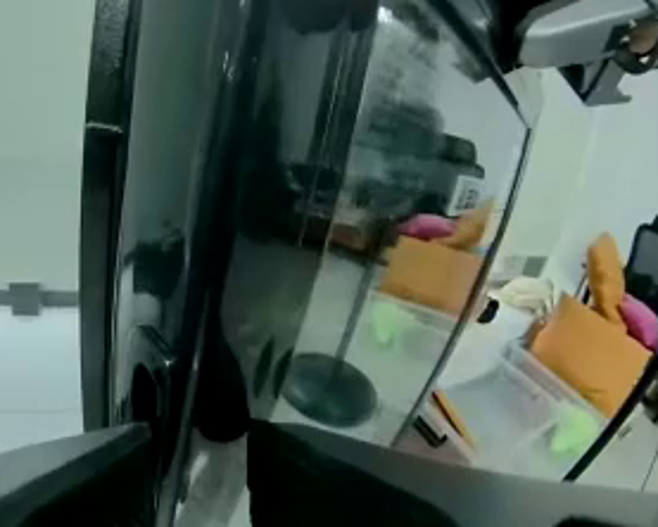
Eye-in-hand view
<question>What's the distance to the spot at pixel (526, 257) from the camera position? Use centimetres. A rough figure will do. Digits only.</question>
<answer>212</answer>
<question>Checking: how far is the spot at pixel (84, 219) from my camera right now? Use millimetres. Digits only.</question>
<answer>187</answer>
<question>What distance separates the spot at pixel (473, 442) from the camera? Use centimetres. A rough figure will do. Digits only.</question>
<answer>105</answer>
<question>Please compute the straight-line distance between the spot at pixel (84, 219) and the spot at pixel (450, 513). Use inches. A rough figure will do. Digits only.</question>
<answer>9</answer>
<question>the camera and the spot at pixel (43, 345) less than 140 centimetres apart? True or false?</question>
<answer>true</answer>
